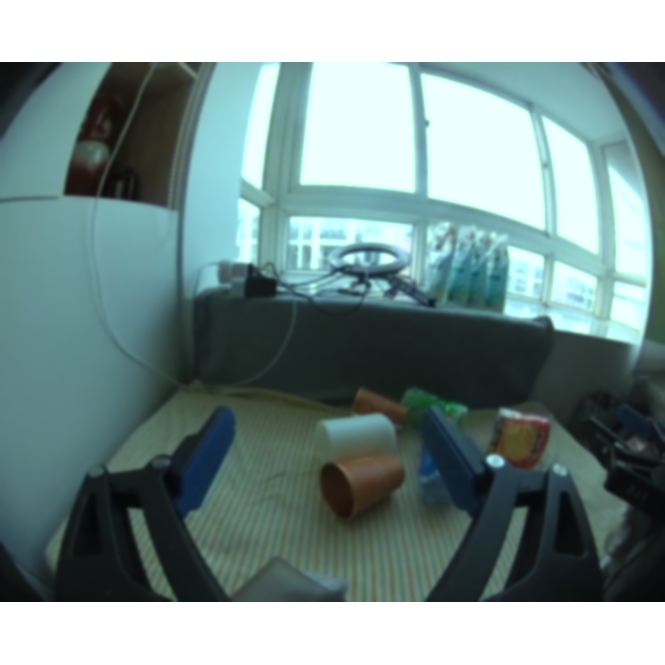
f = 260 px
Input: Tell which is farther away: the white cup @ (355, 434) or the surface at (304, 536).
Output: the white cup @ (355, 434)
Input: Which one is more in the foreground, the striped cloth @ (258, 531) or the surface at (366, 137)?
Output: the striped cloth @ (258, 531)
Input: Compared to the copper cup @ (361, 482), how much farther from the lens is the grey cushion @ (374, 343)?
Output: 255 millimetres
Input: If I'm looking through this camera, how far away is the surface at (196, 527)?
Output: 198 millimetres
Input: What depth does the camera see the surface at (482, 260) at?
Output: 592 millimetres
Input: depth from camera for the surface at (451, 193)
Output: 1064 millimetres
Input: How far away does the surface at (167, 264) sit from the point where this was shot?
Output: 446 millimetres
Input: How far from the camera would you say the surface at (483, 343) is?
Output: 471 millimetres
